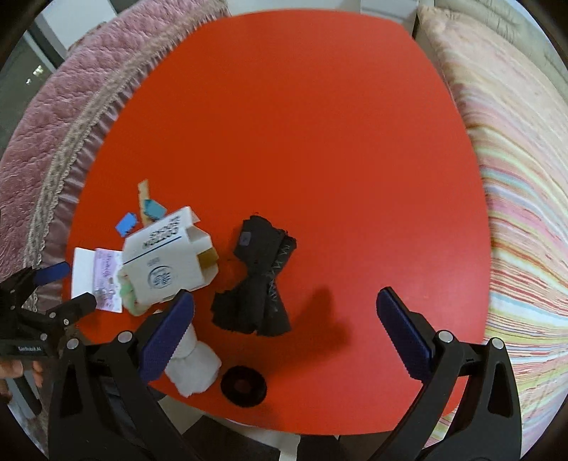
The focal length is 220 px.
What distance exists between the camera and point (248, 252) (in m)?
0.14

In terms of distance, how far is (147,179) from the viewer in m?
0.21

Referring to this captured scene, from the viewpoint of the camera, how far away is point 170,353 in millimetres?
77

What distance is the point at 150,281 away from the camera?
0.453 feet

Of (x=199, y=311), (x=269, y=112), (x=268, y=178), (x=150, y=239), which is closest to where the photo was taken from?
(x=150, y=239)

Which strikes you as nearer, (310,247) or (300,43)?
(310,247)

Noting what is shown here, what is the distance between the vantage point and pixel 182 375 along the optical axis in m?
0.12

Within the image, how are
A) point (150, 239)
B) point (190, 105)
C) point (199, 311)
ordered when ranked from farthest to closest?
point (190, 105) > point (199, 311) > point (150, 239)

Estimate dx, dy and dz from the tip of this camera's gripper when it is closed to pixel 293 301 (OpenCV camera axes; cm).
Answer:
(0.6, 1.7, 2.8)

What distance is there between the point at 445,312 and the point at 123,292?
0.895 ft

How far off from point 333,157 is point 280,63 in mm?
183

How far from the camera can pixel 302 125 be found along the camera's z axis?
202mm

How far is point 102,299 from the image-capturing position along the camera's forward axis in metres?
0.16

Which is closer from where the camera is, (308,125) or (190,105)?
(308,125)

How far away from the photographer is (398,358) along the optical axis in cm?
13.3

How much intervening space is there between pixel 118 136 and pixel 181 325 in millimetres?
326

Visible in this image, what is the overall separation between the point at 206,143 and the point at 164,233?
0.12 metres

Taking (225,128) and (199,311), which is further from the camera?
(225,128)

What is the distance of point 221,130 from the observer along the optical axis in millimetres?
213

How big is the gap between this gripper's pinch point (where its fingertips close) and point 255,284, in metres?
0.02

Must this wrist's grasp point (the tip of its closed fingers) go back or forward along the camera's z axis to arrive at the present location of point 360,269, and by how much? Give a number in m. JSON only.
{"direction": "forward", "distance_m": 0.028}

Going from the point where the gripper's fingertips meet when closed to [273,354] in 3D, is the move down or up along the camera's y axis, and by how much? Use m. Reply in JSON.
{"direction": "down", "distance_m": 0.058}

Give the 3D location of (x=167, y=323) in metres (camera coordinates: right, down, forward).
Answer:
(-0.051, 0.041, 0.080)

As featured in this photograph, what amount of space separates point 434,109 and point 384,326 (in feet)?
0.86

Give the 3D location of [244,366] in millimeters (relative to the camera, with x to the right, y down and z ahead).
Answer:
(-29, 102, 139)

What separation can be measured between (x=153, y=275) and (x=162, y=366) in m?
0.09

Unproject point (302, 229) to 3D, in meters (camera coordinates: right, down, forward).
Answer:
(0.015, 0.000, 0.172)
